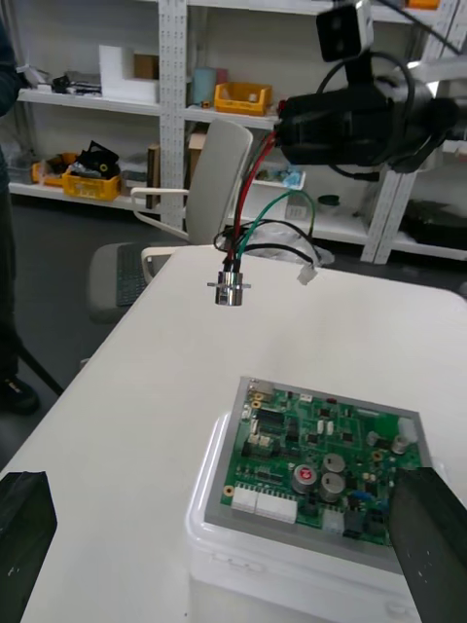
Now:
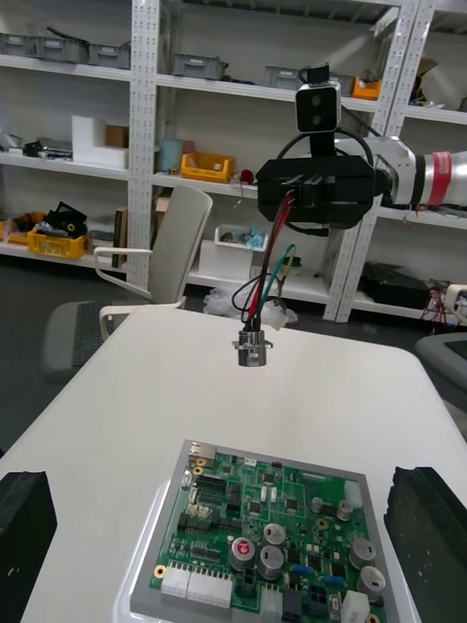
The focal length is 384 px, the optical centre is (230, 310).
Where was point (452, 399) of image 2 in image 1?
out of view
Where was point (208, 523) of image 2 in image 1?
[270, 451]
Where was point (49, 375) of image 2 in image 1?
[95, 315]
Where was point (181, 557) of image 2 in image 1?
[247, 479]
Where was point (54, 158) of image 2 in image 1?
[83, 93]
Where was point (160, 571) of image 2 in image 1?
[228, 491]
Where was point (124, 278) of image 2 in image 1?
[159, 220]
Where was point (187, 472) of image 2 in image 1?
[246, 406]
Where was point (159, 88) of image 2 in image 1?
[189, 8]
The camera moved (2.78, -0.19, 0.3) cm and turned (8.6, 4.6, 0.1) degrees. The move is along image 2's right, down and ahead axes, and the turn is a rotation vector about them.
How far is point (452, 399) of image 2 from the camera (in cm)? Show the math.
In image 1: out of view, so can't triangulate
Depth by eye ≈ 181.9 cm
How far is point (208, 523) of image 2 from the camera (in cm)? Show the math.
In image 1: (270, 451)
Lens distortion: small
Without the rotation = (270, 451) rotated by (-8.6, -4.6, -0.1) degrees = (241, 520)
Parallax in x = 241 - 208 = 33 px
Pixels from centre = 241 - 230 = 11 px
Depth = (focal length × move right - pixels from centre × move ahead) / parallax = (384 × 2.78 - 11 × 0.3) / 33 = (1067.52 - 3.3) / 33 = 1064.22 / 33 = 32.2 cm
